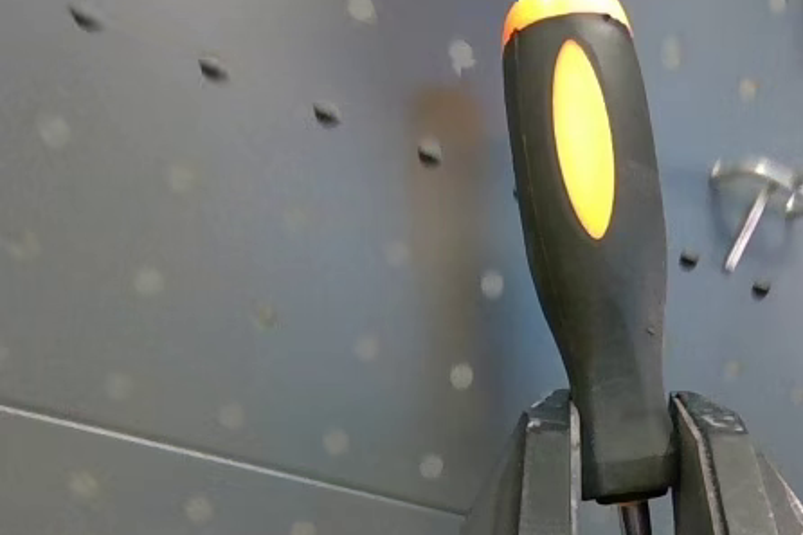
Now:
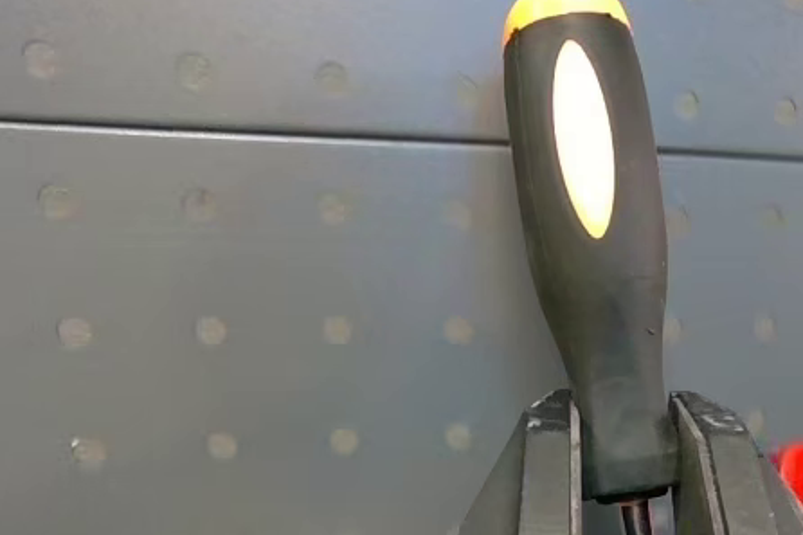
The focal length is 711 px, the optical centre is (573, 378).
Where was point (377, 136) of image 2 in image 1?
[452, 508]
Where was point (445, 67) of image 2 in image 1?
hidden
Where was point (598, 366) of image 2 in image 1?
moved
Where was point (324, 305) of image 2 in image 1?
out of view
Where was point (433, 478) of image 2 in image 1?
out of view
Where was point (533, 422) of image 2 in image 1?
on the gripper
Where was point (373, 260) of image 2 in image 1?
out of view
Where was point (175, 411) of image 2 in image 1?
out of view
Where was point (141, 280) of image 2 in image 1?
out of view
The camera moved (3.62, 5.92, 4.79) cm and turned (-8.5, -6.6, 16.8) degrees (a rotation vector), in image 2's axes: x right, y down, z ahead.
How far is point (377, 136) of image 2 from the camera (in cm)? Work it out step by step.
Match in image 1: (452, 508)
Lens distortion: small
Corrected for the turn = (452, 508) rotated by (8.5, 6.6, -16.8) degrees = (562, 418)
Disparity in y = 418 − 136 = 282 px
Pixels from centre = 418 − 378 = 40 px
Depth = (focal length × move down − pixels from centre × move ahead) / disparity = (711 × 5.92 − 40 × 4.79) / 282 = (4209.12 − 191.6) / 282 = 4017.52 / 282 = 14.2 cm
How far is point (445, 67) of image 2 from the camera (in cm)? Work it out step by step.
Match in image 1: hidden, so can't triangulate
Depth ≈ 14.1 cm
